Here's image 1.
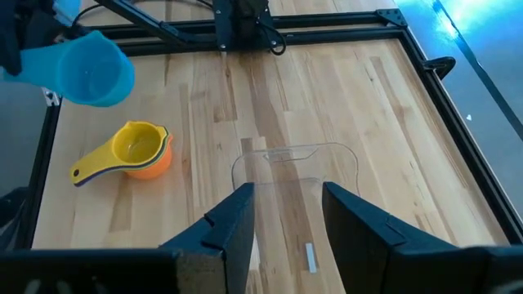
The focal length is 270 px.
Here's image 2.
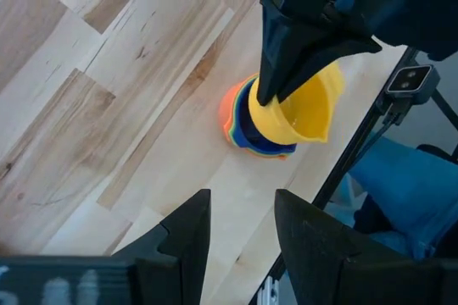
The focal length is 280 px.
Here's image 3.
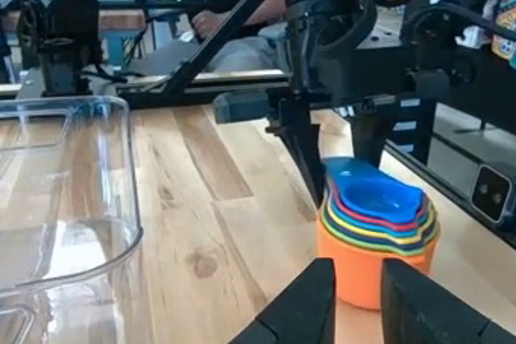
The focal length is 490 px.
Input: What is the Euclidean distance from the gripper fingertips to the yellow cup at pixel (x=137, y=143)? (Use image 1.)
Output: That's about 37.2 cm.
